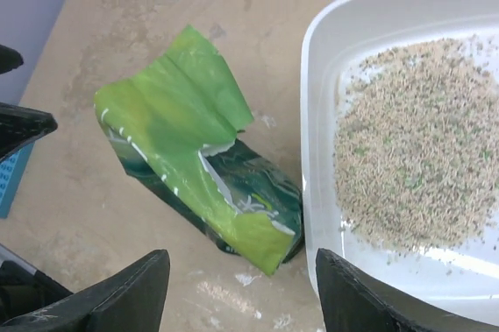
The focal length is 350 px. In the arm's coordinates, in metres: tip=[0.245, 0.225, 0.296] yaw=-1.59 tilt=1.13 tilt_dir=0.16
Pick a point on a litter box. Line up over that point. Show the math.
Litter box: at (469, 279)
Where the gripper would land: (326, 281)
Gap right in the image: about 0.147 m
Gap up in the image: about 0.000 m
Image right, in the arm's axes = (cos(yaw), sin(yaw)) = (cos(-1.59), sin(-1.59)) = (-0.019, -1.000)
Image up, in the arm's axes = (-sin(yaw), cos(yaw)) = (1.000, -0.019)
Move = gap right * image right + gap up * image up = 0.147 * (-0.019, -1.000) + 0.000 * (1.000, -0.019) = (-0.003, -0.147) m
Target = tip + move = (0.245, 0.225) + (-0.003, -0.147) = (0.242, 0.078) m
Distance to move = sqrt((-0.003)^2 + (-0.147)^2) = 0.147 m
Already lined up (within 0.02 m)? 0.147 >= 0.02, so no
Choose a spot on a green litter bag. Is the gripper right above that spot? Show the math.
Green litter bag: at (171, 118)
Where the gripper would land: (326, 281)
Gap right in the image: about -0.102 m
Gap up in the image: about 0.134 m
Image right, in the arm's axes = (cos(yaw), sin(yaw)) = (cos(-1.59), sin(-1.59)) = (-0.019, -1.000)
Image up, in the arm's axes = (-sin(yaw), cos(yaw)) = (1.000, -0.019)
Move = gap right * image right + gap up * image up = -0.102 * (-0.019, -1.000) + 0.134 * (1.000, -0.019) = (0.136, 0.099) m
Target = tip + move = (0.245, 0.225) + (0.136, 0.099) = (0.381, 0.324) m
Distance to move = sqrt(0.136^2 + 0.099^2) = 0.168 m
Lined up (within 0.02 m)? 0.168 >= 0.02, so no
